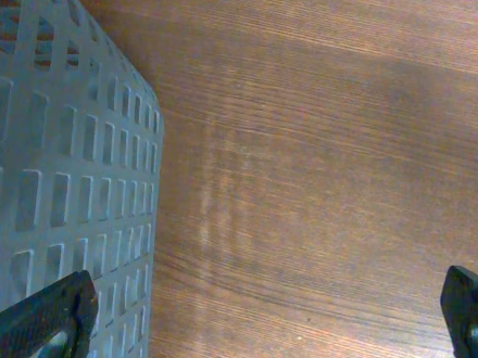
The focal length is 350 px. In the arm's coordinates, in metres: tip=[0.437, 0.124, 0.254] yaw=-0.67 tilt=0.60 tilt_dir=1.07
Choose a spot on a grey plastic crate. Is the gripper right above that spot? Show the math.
Grey plastic crate: at (32, 184)
Where the gripper would land: (299, 232)
Error right in the picture ≈ -0.114 m
Error up in the picture ≈ 0.031 m
Picture right, in the arm's axes = (cos(yaw), sin(yaw)) = (cos(-0.67), sin(-0.67)) = (0.784, -0.621)
Picture up, in the arm's axes = (-sin(yaw), cos(yaw)) = (0.621, 0.784)
Move = error right × picture right + error up × picture up = -0.114 × (0.784, -0.621) + 0.031 × (0.621, 0.784) = (-0.070, 0.095) m
Target = tip + move = (0.437, 0.124) + (-0.070, 0.095) = (0.367, 0.219) m
Distance to move = √((-0.070)² + 0.095²) = 0.118 m
Lined up (within 0.02 m)? 0.118 ≥ 0.02, so no
